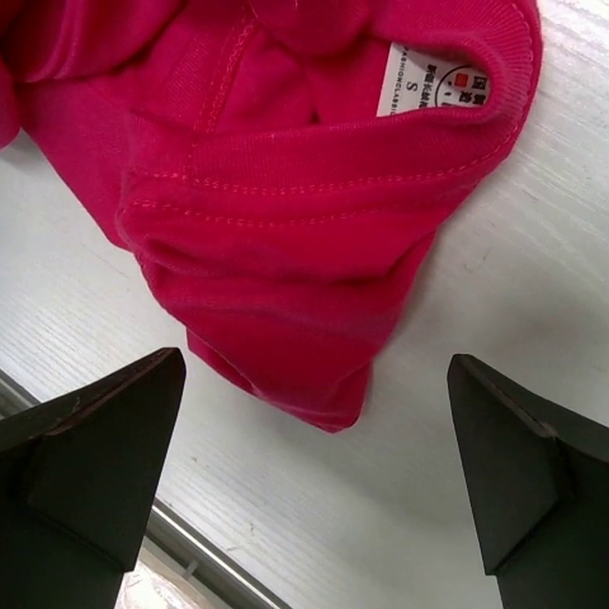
(1) Which border of the frame, left or right, lies nearest the white label seen at column 418, row 81?
Solution: Right.
(2) If I add a logo on one half, which half keeps it off the part of the cloth seen at column 212, row 127, left or right?
Solution: Right.
